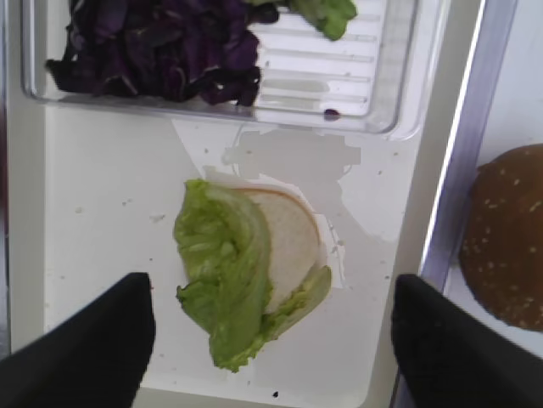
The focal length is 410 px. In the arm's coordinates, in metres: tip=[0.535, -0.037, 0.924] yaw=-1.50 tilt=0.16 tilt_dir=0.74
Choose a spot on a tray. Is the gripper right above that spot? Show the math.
Tray: at (362, 76)
Spot straight below the gripper: (294, 184)
Gap right in the picture ≈ 0.039 m
Gap up in the picture ≈ 0.066 m
Picture right, in the arm's axes = (cos(yaw), sin(yaw)) = (cos(-1.50), sin(-1.50)) = (0.071, -0.997)
Picture up, in the arm's axes = (-sin(yaw), cos(yaw)) = (0.997, 0.071)
Move = gap right · picture right + gap up · picture up = 0.039 · (0.071, -0.997) + 0.066 · (0.997, 0.071) = (0.069, -0.034) m
Goal = tip + move = (0.535, -0.037) + (0.069, -0.034) = (0.604, -0.071) m
Length of the move = √(0.069² + (-0.034)²) = 0.077 m
Lined up (within 0.02 m)? 0.077 ≥ 0.02, so no
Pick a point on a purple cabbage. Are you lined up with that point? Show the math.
Purple cabbage: at (172, 50)
Spot straight below the gripper: (294, 184)
Gap right in the picture ≈ -0.069 m
Gap up in the picture ≈ 0.078 m
Picture right, in the arm's axes = (cos(yaw), sin(yaw)) = (cos(-1.50), sin(-1.50)) = (0.071, -0.997)
Picture up, in the arm's axes = (-sin(yaw), cos(yaw)) = (0.997, 0.071)
Move = gap right · picture right + gap up · picture up = -0.069 · (0.071, -0.997) + 0.078 · (0.997, 0.071) = (0.073, 0.074) m
Goal = tip + move = (0.535, -0.037) + (0.073, 0.074) = (0.608, 0.037) m
Length of the move = √(0.073² + 0.074²) = 0.104 m
Lined up (within 0.02 m)? 0.104 ≥ 0.02, so no
